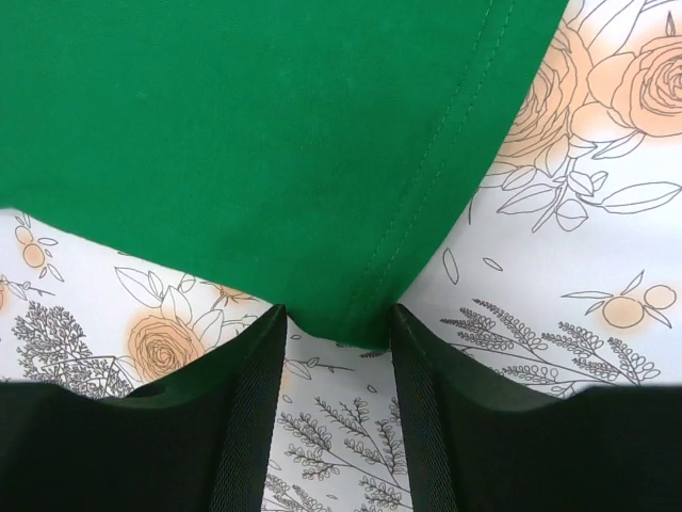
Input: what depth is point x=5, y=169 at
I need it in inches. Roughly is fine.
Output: 7 inches
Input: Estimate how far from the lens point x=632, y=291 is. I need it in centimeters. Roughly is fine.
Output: 13 centimeters
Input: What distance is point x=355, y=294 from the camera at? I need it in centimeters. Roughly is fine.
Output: 15 centimeters
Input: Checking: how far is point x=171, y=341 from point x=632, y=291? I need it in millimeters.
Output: 176 millimeters
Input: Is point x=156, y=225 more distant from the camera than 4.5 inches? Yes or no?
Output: yes
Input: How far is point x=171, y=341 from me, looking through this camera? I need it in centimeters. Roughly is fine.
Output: 18 centimeters
